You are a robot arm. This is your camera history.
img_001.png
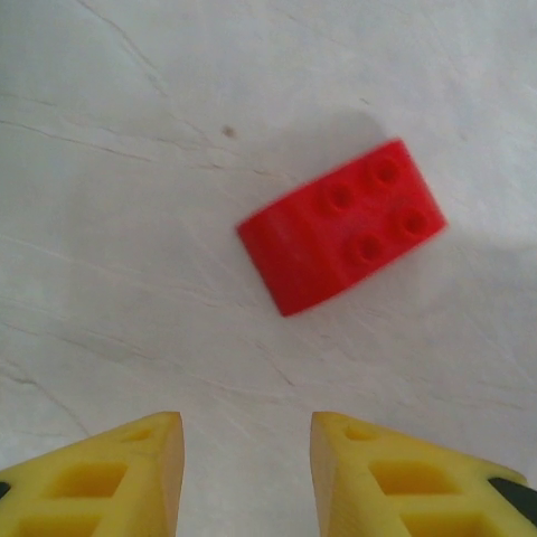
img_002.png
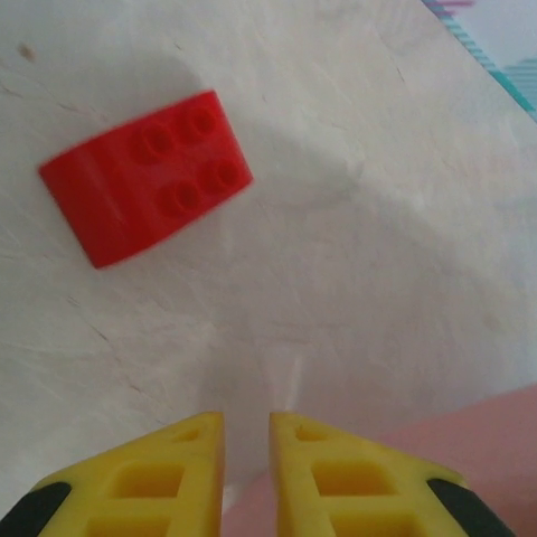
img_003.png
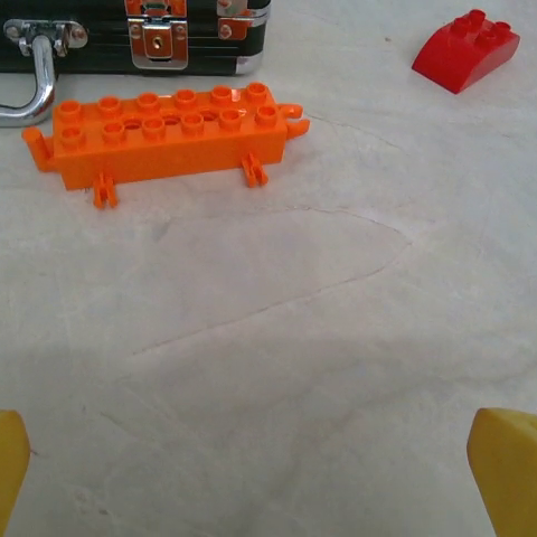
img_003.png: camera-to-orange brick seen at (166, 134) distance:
18.0 centimeters.
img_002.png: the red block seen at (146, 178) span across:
3.1 centimeters.
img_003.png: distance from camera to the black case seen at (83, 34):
19.9 centimeters.
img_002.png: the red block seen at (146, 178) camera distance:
11.7 centimeters.
